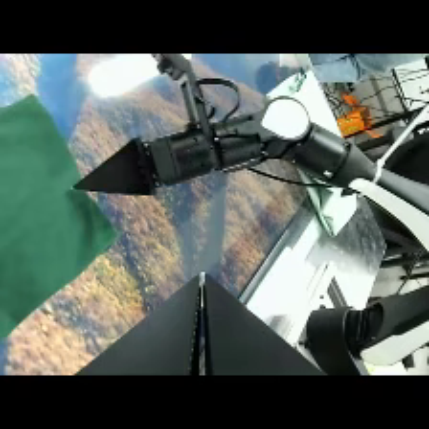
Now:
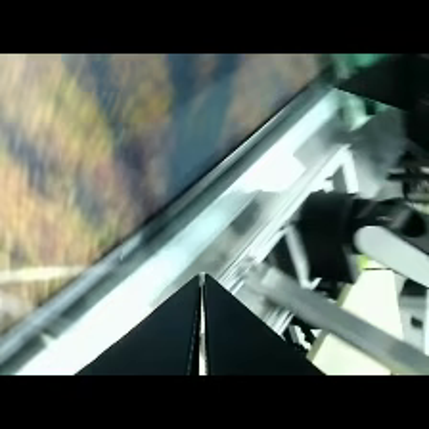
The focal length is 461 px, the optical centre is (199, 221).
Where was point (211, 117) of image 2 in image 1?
[219, 274]
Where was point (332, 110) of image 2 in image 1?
[312, 237]
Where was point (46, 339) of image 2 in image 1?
out of view
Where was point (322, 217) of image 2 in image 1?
[325, 333]
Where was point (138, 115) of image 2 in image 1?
[166, 290]
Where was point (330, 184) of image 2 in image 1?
[326, 299]
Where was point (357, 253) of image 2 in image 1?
[362, 359]
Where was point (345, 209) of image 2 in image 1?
[342, 323]
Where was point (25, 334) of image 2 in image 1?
out of view
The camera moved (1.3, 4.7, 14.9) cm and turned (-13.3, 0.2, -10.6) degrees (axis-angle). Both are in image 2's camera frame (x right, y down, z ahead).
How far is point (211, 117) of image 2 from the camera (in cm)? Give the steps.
In image 1: (219, 274)
Lens distortion: small
Without the rotation = (219, 274) rotated by (13.3, -0.2, 10.6) degrees = (217, 170)
Disparity in y = 170 - 117 = 53 px
Pixels from centre = 170 - 221 = -51 px
Depth = (focal length · move down - pixels from centre · move ahead) / disparity = (461 · 4.7 - (-51) · 14.9) / 53 = (2166.7 - (-759.9)) / 53 = 2926.6 / 53 = 55.2 cm
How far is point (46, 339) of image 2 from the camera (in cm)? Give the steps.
In image 1: out of view, so can't triangulate
Depth ≈ 41.1 cm
